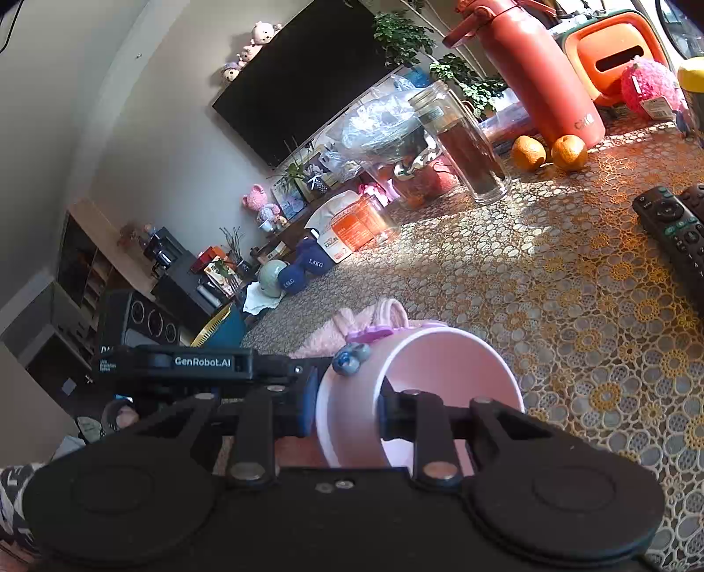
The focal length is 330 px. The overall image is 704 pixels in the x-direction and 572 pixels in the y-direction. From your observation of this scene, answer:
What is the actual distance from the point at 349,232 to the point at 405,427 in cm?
56.0

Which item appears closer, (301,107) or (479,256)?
(479,256)

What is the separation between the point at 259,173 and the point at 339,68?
959 mm

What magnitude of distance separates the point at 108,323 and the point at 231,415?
16.9 centimetres

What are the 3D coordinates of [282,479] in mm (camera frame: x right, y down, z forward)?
(-12, 34, 55)

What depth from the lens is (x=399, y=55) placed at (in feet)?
4.426

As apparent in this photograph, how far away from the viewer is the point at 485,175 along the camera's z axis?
379 millimetres

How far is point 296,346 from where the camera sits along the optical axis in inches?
19.71

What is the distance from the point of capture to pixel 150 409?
17.1 centimetres

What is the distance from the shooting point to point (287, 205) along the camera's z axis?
2266 mm

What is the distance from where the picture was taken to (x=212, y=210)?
2.463m

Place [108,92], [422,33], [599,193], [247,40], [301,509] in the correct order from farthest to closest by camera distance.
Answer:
[108,92]
[247,40]
[422,33]
[599,193]
[301,509]

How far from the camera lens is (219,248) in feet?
8.699

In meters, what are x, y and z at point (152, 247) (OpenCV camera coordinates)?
(-1.812, -0.504, 2.669)

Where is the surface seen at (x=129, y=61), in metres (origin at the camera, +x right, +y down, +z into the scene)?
(-1.787, -1.971, 1.697)

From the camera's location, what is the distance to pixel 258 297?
0.783 meters

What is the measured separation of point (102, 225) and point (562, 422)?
3842 mm

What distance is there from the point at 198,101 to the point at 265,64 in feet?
2.120

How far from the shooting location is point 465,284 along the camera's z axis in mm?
316

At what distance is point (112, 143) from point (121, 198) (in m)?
0.576

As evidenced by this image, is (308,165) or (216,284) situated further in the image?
(216,284)

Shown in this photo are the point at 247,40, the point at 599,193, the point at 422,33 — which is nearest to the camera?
the point at 599,193
